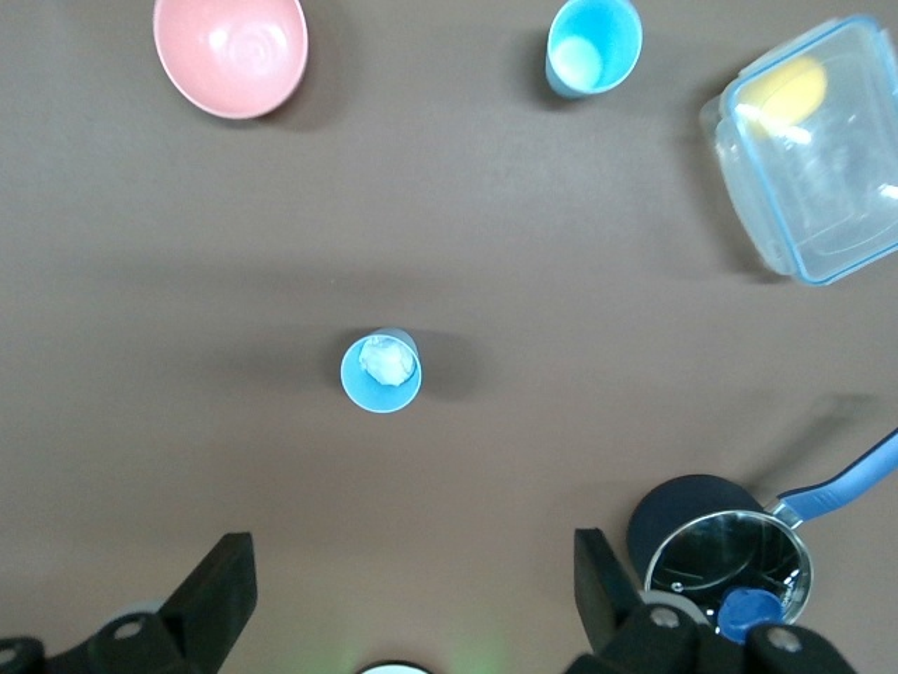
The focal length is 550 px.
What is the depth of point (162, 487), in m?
0.641
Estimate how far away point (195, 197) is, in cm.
55.8
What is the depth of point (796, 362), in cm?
58.6
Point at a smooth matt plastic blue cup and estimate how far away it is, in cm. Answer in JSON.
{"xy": [594, 48], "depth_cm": 51.2}
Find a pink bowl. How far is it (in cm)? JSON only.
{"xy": [235, 55], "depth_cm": 51.7}
